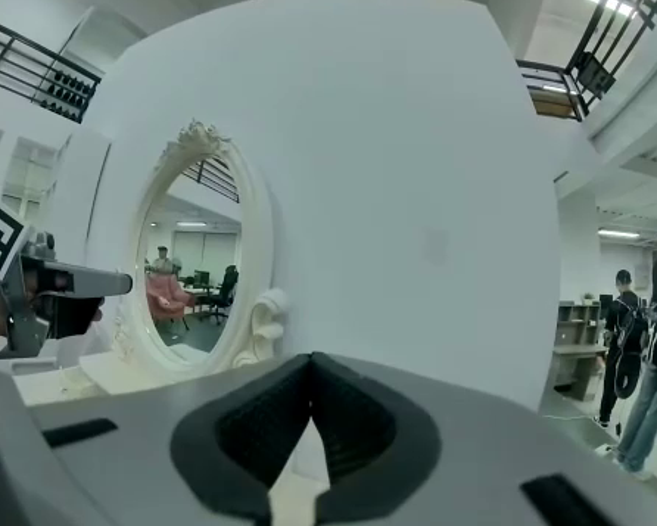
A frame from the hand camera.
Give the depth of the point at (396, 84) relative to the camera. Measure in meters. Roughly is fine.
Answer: It's about 0.36 meters away.
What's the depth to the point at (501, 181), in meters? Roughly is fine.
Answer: Around 0.31 meters.
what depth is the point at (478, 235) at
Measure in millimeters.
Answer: It's about 318 millimeters away.
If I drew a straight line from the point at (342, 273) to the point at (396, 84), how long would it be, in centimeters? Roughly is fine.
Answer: That's roughly 39 centimeters.
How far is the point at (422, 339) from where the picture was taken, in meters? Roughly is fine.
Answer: Depth: 0.33 meters.
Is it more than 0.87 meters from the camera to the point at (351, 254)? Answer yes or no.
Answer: No
